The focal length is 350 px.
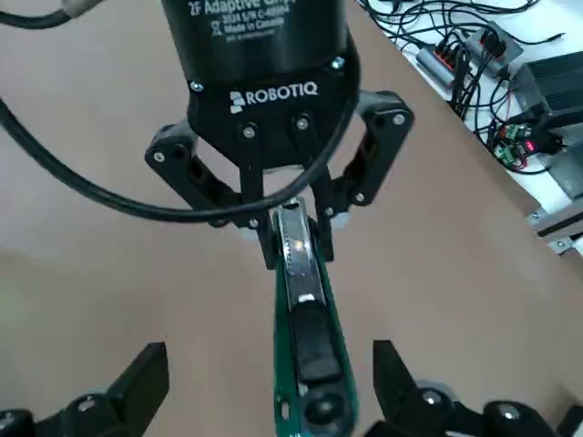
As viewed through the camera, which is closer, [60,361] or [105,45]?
[60,361]

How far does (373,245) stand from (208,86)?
489 millimetres

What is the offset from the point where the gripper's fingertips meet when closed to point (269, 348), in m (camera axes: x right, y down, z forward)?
(-0.028, 0.145, 0.393)

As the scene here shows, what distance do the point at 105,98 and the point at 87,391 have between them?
0.53m

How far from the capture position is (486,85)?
0.69 metres

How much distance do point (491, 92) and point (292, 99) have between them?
687mm

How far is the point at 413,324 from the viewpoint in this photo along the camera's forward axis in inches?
21.90

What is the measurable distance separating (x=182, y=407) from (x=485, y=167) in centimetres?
64.6

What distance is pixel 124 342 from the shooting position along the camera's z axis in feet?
1.83

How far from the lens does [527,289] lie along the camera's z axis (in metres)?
0.56

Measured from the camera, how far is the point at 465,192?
0.62 meters

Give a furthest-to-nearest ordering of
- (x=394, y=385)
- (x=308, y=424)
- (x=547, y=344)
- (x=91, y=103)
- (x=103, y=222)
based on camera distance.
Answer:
1. (x=91, y=103)
2. (x=103, y=222)
3. (x=547, y=344)
4. (x=308, y=424)
5. (x=394, y=385)

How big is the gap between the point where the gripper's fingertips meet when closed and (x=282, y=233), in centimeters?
6.3

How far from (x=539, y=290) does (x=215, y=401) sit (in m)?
0.54

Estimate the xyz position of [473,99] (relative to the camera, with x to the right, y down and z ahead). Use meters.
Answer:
(0.352, -0.235, 0.683)

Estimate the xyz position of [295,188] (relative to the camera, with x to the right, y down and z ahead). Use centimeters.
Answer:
(0.1, -1.4, 16.3)

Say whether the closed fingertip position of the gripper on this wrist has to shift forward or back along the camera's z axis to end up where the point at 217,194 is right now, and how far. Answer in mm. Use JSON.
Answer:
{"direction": "forward", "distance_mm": 37}

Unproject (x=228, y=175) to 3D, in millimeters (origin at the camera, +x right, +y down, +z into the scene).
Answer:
(-117, -82, 642)

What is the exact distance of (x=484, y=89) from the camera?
690 millimetres

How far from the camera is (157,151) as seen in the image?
0.17 meters

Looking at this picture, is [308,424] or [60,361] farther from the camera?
[60,361]

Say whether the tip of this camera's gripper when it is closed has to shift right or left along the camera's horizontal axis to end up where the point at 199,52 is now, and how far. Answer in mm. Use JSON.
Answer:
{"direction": "left", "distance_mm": 29}

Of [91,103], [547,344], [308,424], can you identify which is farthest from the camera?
[91,103]

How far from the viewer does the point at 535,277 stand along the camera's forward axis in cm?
56.8

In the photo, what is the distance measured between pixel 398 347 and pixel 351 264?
0.15 meters

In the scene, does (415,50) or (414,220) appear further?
(415,50)

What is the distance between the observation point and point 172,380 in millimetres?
539
